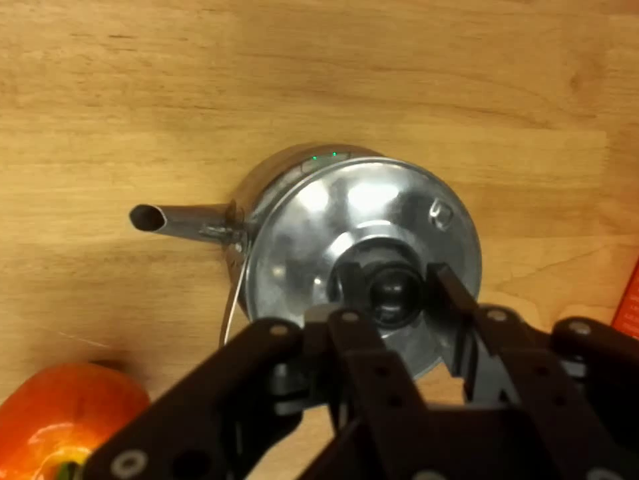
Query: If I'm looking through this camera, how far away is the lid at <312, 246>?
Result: Its depth is about 18.0 centimeters.
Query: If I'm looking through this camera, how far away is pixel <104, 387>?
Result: Its depth is about 23.9 centimeters.
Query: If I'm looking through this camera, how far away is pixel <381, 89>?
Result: Its depth is about 30.0 centimeters.
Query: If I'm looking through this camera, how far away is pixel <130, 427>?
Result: Its depth is about 8.7 centimeters.
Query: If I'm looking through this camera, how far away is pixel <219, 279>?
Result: Its depth is about 30.1 centimeters.
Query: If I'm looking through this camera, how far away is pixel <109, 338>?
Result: Its depth is about 29.1 centimeters.
